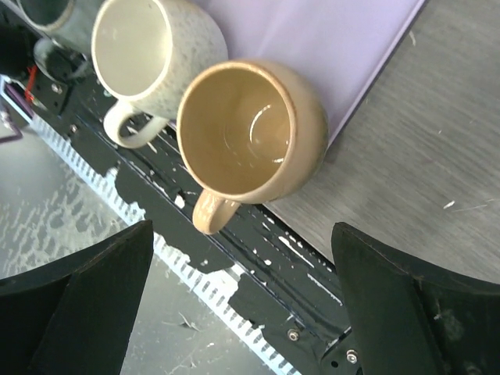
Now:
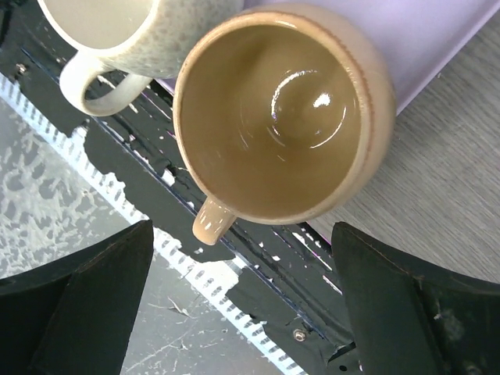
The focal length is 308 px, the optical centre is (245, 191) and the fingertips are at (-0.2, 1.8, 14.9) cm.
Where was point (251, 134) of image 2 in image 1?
[236, 153]
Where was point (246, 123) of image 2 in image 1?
[231, 146]
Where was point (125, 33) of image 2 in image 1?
[148, 84]
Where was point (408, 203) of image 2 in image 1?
[364, 200]
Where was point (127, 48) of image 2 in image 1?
[149, 93]
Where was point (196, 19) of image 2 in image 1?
[192, 74]
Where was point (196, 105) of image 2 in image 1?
[192, 127]
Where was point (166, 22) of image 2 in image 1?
[173, 75]
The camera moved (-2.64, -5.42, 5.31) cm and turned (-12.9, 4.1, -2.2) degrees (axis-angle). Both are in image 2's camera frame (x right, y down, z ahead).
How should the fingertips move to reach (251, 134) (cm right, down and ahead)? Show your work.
Match in image 1: (236, 153)
Lens distortion: small
With the camera's turn undone = (236, 153) rotated by (12.9, -4.1, 2.2) degrees = (216, 78)
Shift in y = 78 - 134 = -56 px
Pixels from centre = 78 - 191 = -113 px
Depth = (focal length * move down - pixels from centre * move ahead) / shift = (308 * (-5.42) - (-113) * 5.31) / (-56) = (-1669.36 - (-600.03)) / (-56) = -1069.33 / (-56) = 19.1 cm
Right of the camera = (x - centre x) * depth / focal length = (251 - 245) * 19.1 / 308 = 0.4 cm
Down from the camera = (y - centre y) * depth / focal length = (134 - 191) * 19.1 / 308 = -3.5 cm
From the fingertips = (right, down, depth) - fingertips = (0.4, -3.5, 19.1) - (-0.2, 1.8, 14.9) = (0.6, -5.3, 4.2) cm
Between the fingers? no
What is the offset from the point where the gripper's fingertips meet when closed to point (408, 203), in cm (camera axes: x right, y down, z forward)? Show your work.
Match in image 1: (364, 200)
Lens distortion: small
With the camera's turn undone = (364, 200) rotated by (12.9, -4.1, 2.2) degrees = (342, 135)
Shift in y = 135 - 203 = -68 px
Pixels from centre = 135 - 191 = -56 px
Depth = (focal length * move down - pixels from centre * move ahead) / shift = (308 * (-5.42) - (-56) * 5.31) / (-68) = (-1669.36 - (-297.36)) / (-68) = -1372 / (-68) = 20.2 cm
Right of the camera ~ 10.9 cm
Down from the camera ~ 0.8 cm
From the fingertips = (right, down, depth) - fingertips = (10.9, 0.8, 20.2) - (-0.2, 1.8, 14.9) = (11.1, -1.0, 5.3) cm
Between the fingers? no
